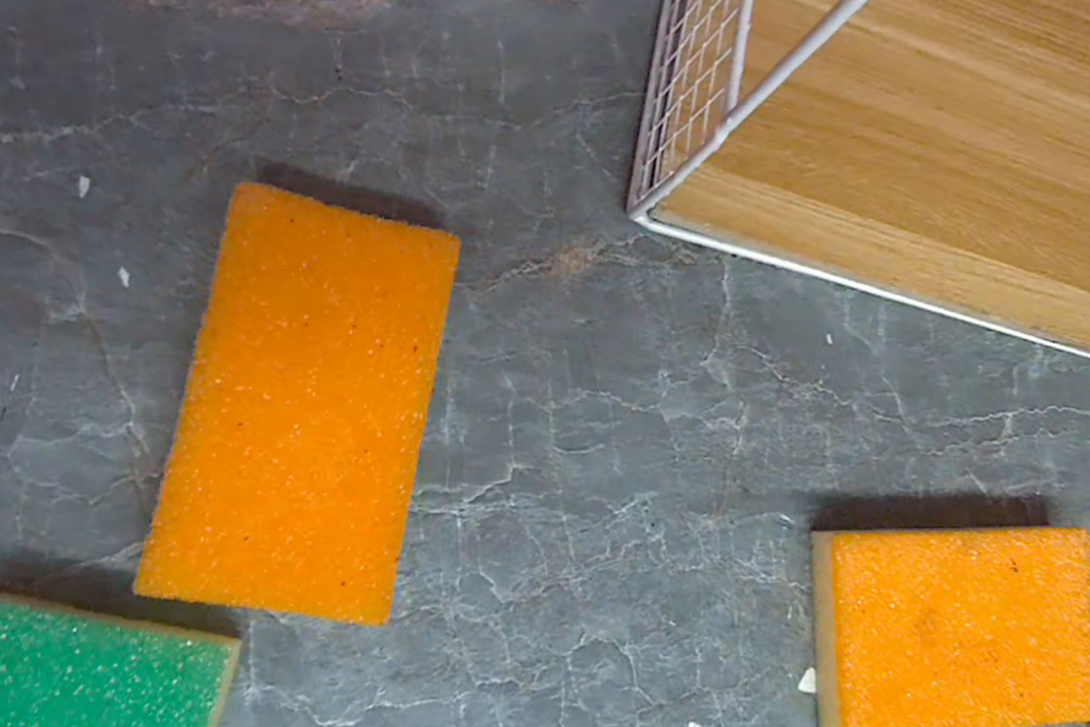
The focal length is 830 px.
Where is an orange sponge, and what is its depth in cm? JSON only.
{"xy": [285, 496], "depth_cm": 24.3}
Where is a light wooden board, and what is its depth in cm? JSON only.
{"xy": [994, 160], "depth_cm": 34.9}
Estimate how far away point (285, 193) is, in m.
0.26
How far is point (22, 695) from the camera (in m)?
0.22
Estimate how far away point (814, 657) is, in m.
0.31
